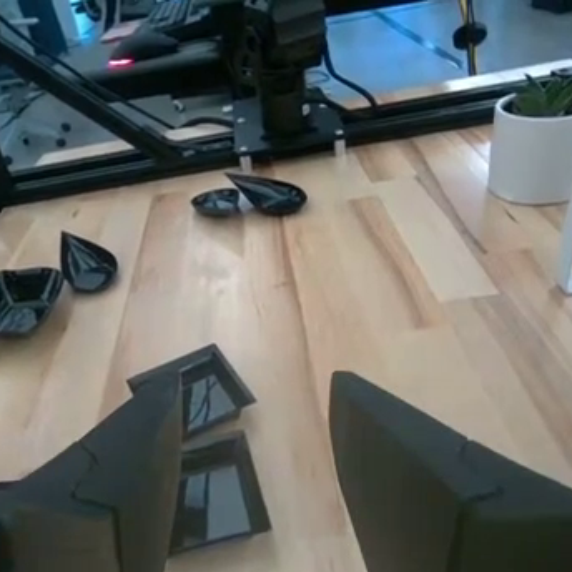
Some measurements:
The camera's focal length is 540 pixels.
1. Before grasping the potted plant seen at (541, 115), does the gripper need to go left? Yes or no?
No.
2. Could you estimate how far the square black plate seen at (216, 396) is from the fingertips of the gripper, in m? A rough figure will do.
About 0.22 metres.
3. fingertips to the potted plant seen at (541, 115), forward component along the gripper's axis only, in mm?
About 358 millimetres.
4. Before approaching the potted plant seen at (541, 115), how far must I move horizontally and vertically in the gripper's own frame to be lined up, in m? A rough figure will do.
Right 0.25 metres, up 0.05 metres.
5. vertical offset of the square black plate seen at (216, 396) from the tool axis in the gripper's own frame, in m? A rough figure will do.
Down 0.11 metres.
